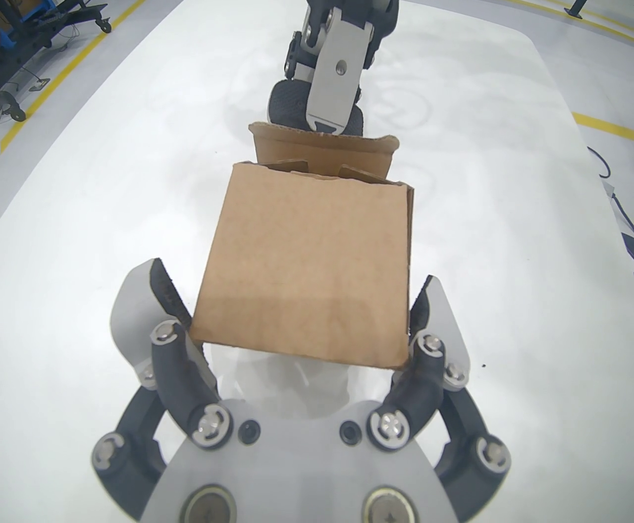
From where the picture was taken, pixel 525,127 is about 26 cm away.
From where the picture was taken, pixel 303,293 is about 9 cm away.
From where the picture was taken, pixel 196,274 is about 18 cm away.
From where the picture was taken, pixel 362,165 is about 11 cm away.
